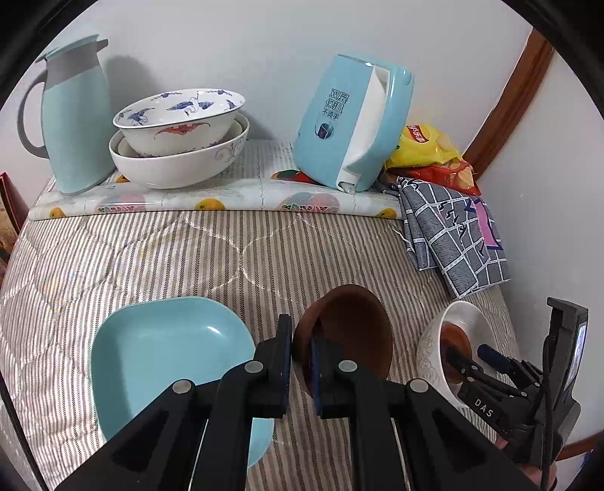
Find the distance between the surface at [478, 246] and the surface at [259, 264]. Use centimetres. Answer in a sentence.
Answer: A string stretched from the surface at [478, 246] to the surface at [259, 264] would measure 37.2 centimetres.
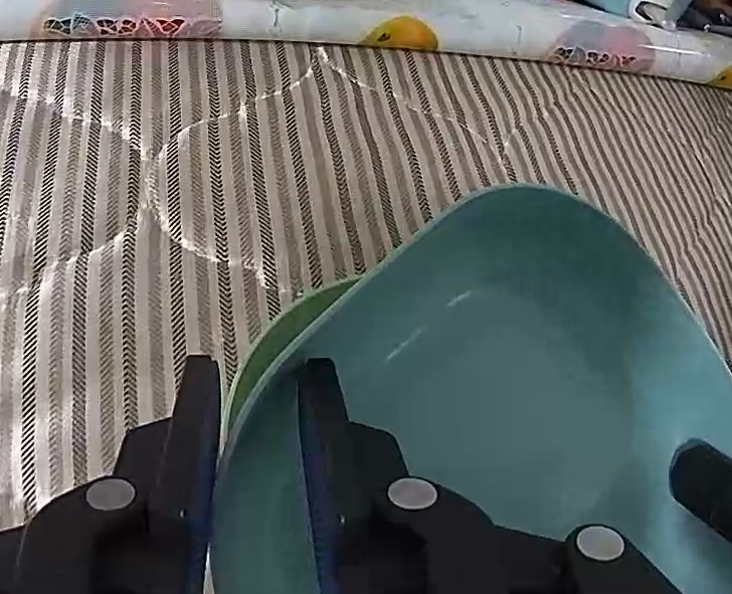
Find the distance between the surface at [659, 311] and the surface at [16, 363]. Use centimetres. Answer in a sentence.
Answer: A string stretched from the surface at [659, 311] to the surface at [16, 363] would measure 19.2 centimetres.
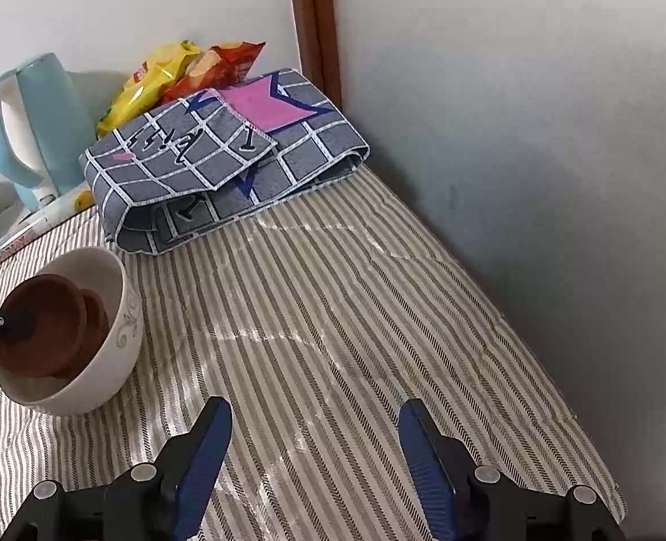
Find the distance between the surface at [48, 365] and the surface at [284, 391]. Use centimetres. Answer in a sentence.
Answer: A string stretched from the surface at [48, 365] to the surface at [284, 391] would measure 15.3 centimetres.
